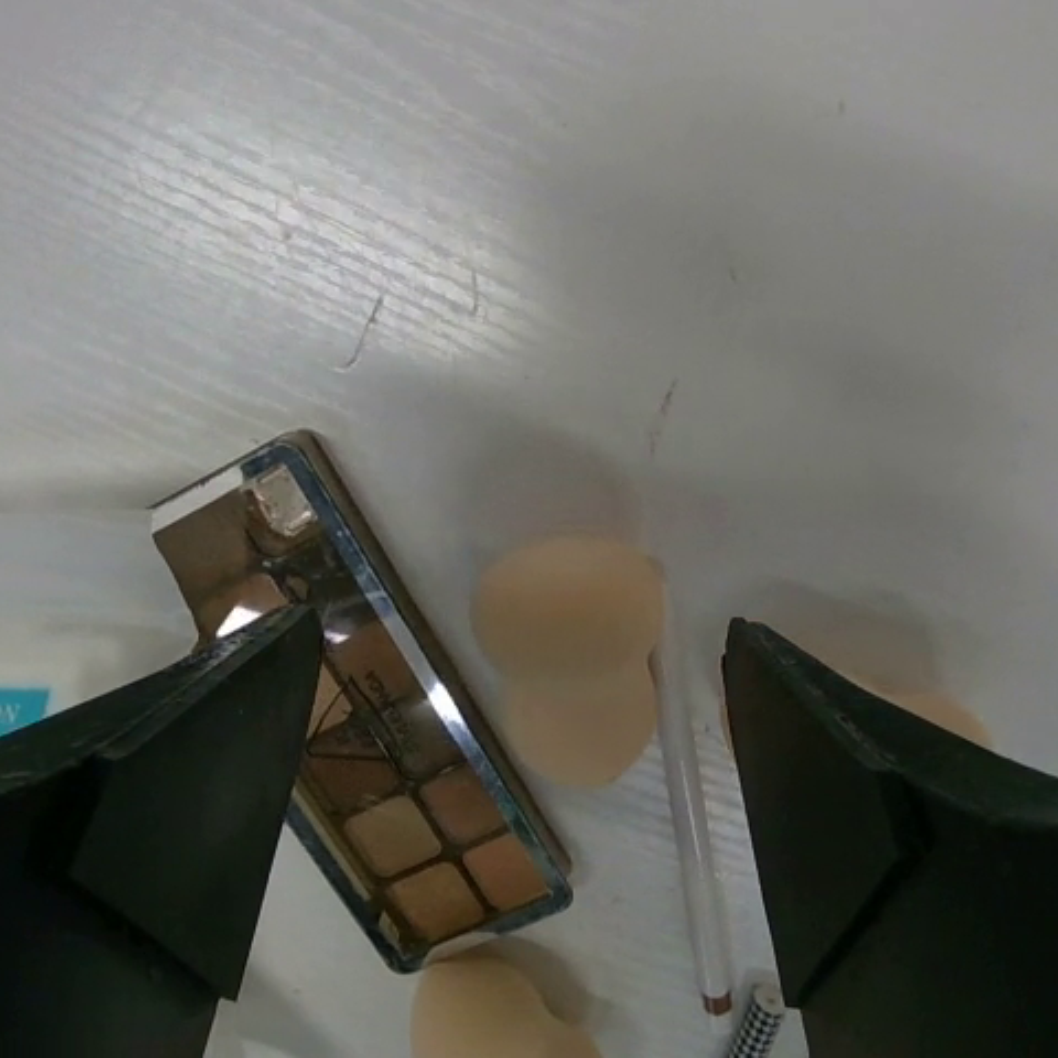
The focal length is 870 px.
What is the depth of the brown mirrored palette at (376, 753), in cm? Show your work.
True size ≈ 13.0 cm
Edges: (208, 474), (483, 929)
Size in pixels = sqrt((483 - 208)^2 + (929 - 474)^2) = 532 px
Distance = focal length * true size / size in pixels = 870 * 13.0 / 532 = 21.3 cm
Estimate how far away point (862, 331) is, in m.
0.181
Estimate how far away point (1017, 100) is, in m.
0.169
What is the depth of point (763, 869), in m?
0.121
